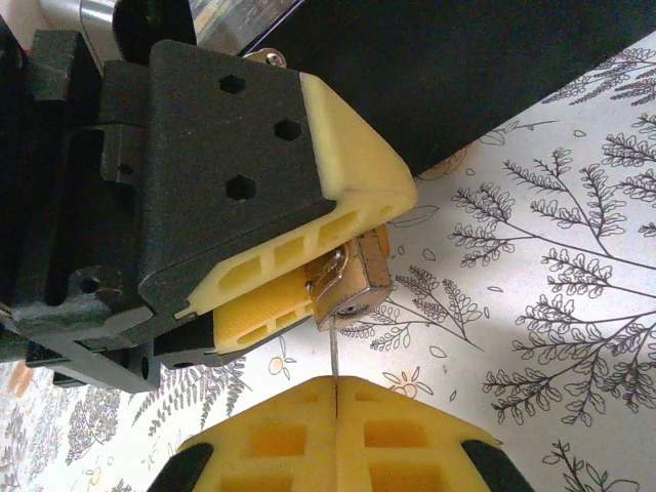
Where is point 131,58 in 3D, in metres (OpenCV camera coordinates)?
(-0.062, -0.058, 0.124)

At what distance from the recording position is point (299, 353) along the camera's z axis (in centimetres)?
16.9

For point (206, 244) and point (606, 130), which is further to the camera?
point (606, 130)

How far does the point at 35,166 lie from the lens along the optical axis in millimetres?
71

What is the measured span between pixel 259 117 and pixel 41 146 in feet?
0.133

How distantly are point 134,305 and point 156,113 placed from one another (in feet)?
0.127

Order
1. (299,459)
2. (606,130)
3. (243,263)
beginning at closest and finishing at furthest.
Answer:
(299,459)
(243,263)
(606,130)

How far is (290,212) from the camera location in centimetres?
7.3

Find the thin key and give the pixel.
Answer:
(335, 361)

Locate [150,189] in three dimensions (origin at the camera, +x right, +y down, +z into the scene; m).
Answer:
(-0.033, -0.010, 0.073)

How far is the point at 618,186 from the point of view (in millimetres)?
118

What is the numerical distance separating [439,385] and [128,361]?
0.089 m

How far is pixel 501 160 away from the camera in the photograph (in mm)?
149

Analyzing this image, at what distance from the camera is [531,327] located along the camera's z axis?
115 millimetres

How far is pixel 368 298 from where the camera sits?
0.337 feet

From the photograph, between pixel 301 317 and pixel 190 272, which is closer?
pixel 190 272

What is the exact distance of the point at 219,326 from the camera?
11.2 centimetres
